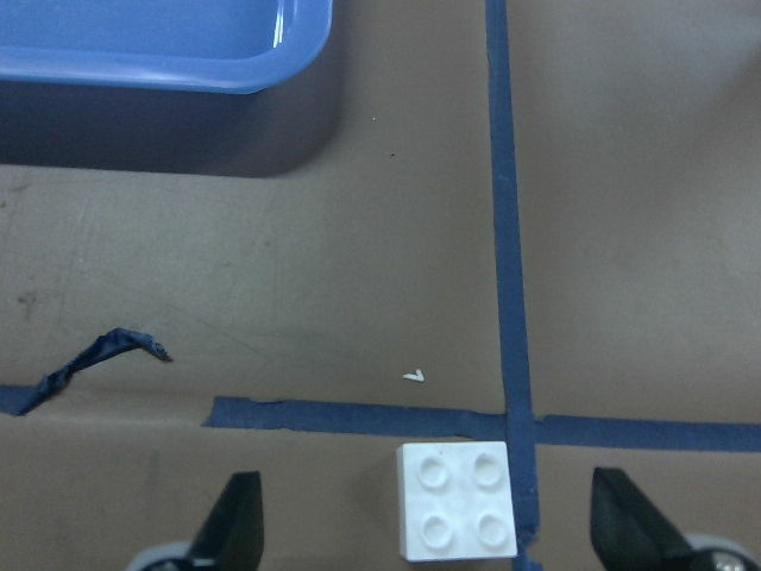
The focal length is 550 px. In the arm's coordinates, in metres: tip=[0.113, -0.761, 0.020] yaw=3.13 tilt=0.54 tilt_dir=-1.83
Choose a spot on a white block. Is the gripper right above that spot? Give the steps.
White block: pixel (456, 500)
Going straight down, the gripper lands at: (423, 484)
Offset right in the image ≈ 0.010 m
Offset up in the image ≈ -0.004 m
Image right, in the arm's axes = (cos(yaw), sin(yaw)) = (cos(3.13), sin(3.13)) = (-1.000, 0.012)
Image up, in the arm's axes = (-sin(yaw), cos(yaw)) = (-0.012, -1.000)
Move = offset right × image right + offset up × image up = 0.010 × (-1.000, 0.012) + (-0.004) × (-0.012, -1.000) = (-0.010, 0.004) m
Goal = tip + move = (0.113, -0.761) + (-0.010, 0.004) = (0.103, -0.757) m
Length of the move = √((-0.010)² + 0.004²) = 0.011 m
Lined up (within 0.02 m)? 0.011 < 0.02, so yes
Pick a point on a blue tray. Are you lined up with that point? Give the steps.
Blue tray: pixel (231, 46)
Going straight down, the gripper lands at: (423, 484)
Offset right in the image ≈ -0.072 m
Offset up in the image ≈ 0.178 m
Image right, in the arm's axes = (cos(yaw), sin(yaw)) = (cos(3.13), sin(3.13)) = (-1.000, 0.012)
Image up, in the arm's axes = (-sin(yaw), cos(yaw)) = (-0.012, -1.000)
Move = offset right × image right + offset up × image up = -0.072 × (-1.000, 0.012) + 0.178 × (-0.012, -1.000) = (0.070, -0.179) m
Goal = tip + move = (0.113, -0.761) + (0.070, -0.179) = (0.183, -0.940) m
Length of the move = √(0.070² + (-0.179)²) = 0.192 m
Lined up (within 0.02 m)? 0.192 ≥ 0.02, so no
